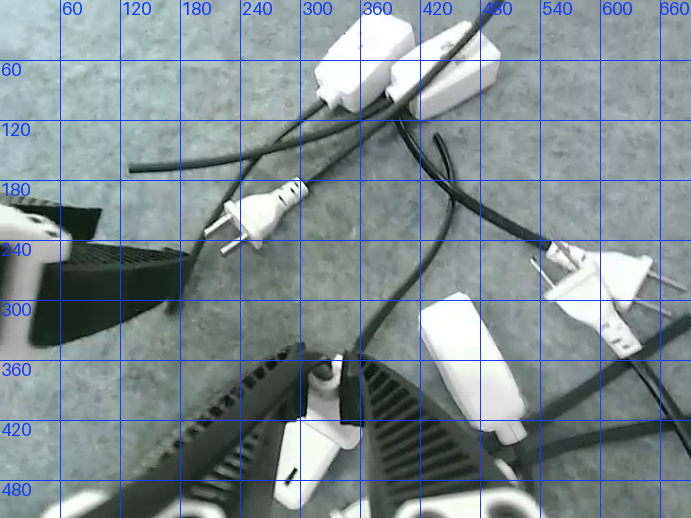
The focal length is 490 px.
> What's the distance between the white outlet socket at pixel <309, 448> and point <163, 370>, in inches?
3.1 inches.
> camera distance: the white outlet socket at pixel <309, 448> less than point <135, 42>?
Yes.
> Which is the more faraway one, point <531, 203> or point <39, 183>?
Point <39, 183>.
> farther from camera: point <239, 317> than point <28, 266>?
Yes.
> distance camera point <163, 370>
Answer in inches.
8.7 inches.
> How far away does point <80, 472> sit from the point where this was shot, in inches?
8.3 inches.
